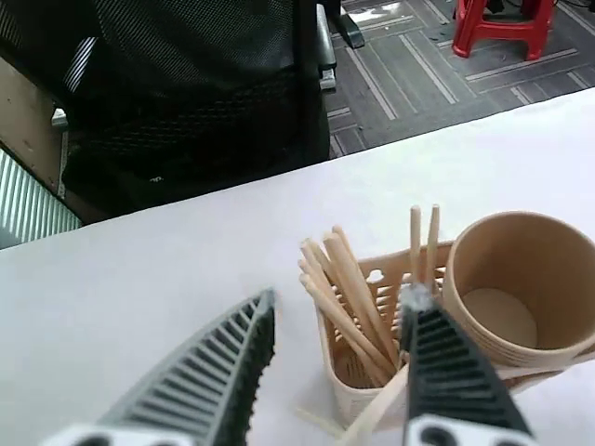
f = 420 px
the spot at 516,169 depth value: 434 millimeters.
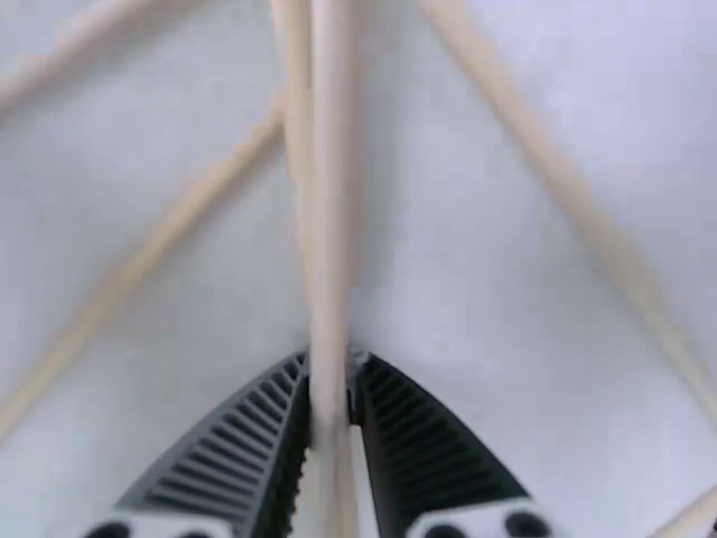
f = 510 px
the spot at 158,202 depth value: 108 millimeters.
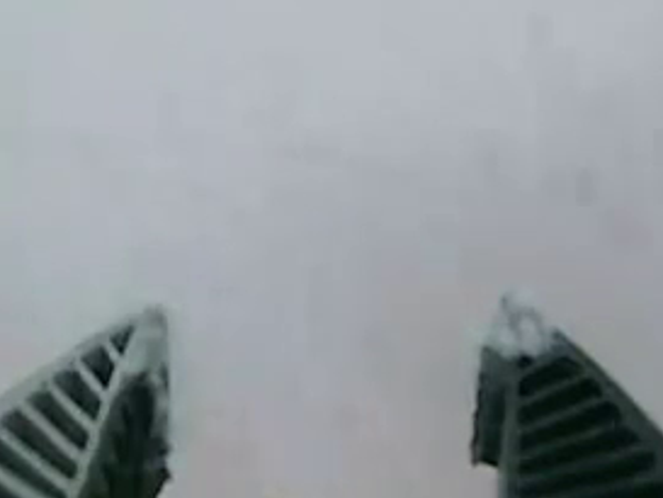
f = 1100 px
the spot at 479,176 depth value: 221 millimeters.
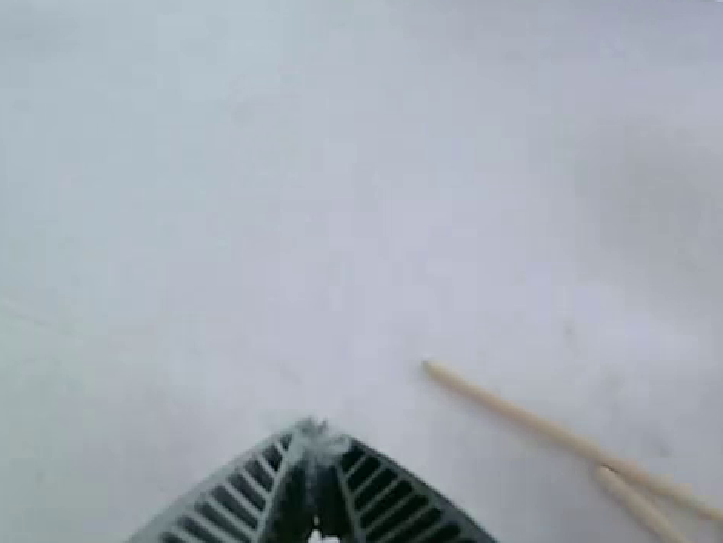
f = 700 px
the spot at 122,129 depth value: 319 millimeters.
